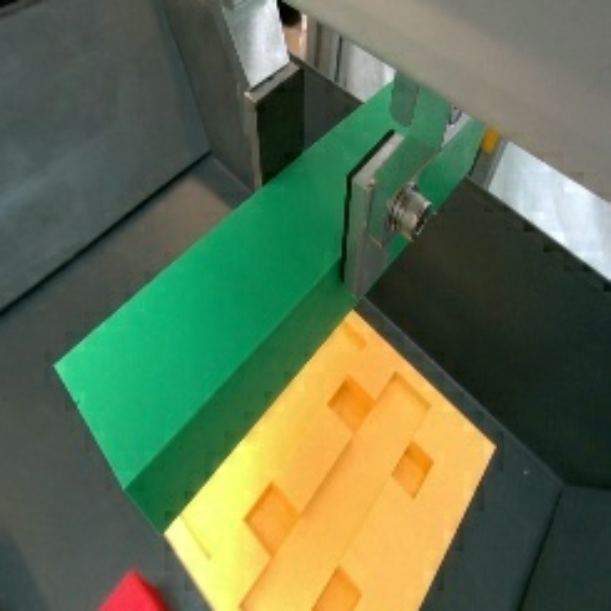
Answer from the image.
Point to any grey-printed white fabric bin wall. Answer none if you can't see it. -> none
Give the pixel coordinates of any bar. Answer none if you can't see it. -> <238, 305>
